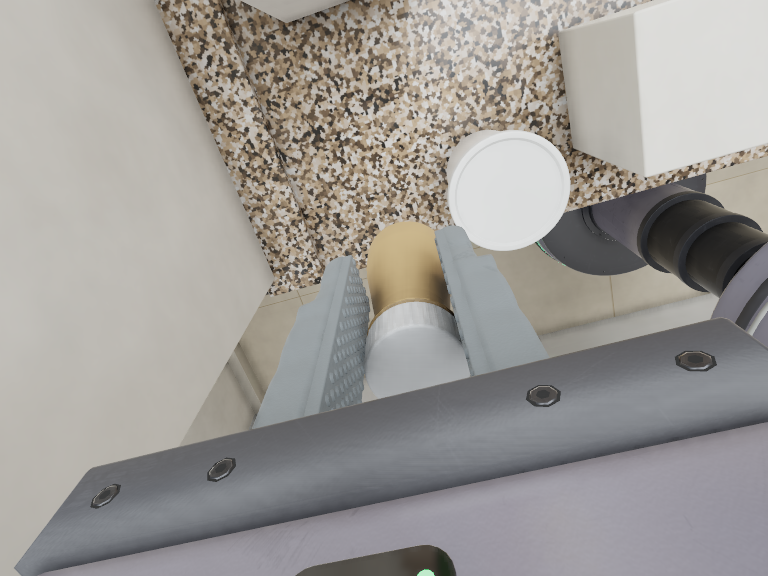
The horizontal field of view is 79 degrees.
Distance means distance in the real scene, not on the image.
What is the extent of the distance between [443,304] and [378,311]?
0.088 ft

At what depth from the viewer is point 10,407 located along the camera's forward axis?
0.193 meters

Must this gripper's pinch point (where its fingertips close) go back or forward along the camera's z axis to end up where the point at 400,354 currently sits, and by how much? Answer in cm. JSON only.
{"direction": "back", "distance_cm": 4.2}

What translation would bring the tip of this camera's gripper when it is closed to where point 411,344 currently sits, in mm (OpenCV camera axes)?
(2, 25, -43)

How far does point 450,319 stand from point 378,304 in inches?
1.40

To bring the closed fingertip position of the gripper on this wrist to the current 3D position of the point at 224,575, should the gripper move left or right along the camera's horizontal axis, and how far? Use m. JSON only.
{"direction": "left", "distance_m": 0.025}

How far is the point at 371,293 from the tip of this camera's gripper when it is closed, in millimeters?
18

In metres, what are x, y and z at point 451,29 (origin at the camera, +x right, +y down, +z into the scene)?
(0.063, -0.241, 0.433)

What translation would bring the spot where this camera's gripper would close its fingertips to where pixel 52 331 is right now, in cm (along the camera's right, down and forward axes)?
(-16.5, 2.8, 3.7)

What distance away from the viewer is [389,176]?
49.0 centimetres

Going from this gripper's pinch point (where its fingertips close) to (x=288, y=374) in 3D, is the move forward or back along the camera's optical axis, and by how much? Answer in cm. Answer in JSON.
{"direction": "back", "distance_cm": 7.2}

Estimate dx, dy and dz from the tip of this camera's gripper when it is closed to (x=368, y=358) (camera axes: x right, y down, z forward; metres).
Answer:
(-0.012, 0.029, -0.041)

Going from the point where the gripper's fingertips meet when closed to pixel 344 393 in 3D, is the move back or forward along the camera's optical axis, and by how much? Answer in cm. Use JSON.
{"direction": "back", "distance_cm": 6.5}

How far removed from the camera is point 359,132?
47.2 cm

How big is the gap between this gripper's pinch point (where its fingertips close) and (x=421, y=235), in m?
0.031

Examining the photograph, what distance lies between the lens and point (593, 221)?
1.144m

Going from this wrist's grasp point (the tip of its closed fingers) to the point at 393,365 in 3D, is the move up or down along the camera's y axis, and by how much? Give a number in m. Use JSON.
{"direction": "down", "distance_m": 0.032}

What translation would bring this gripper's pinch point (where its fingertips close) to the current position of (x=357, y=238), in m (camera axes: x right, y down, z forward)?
(-0.036, -0.048, 0.334)

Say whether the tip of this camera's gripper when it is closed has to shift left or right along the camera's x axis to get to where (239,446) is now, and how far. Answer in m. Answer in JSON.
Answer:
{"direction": "left", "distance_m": 0.031}

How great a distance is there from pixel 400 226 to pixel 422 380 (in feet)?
0.304
